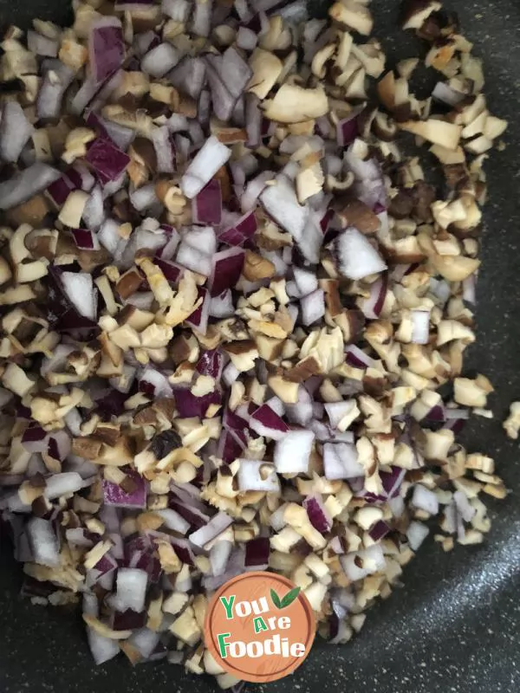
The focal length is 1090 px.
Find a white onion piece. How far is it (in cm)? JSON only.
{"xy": [285, 206], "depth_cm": 29.3}
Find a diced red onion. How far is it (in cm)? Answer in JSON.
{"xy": [106, 48], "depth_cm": 28.4}
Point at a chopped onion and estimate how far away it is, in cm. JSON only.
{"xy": [204, 166], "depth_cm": 28.7}
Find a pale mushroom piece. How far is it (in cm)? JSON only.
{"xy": [296, 104], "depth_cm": 29.4}
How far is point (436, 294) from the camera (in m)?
0.328
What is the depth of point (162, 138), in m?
0.288
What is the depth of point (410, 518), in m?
0.338
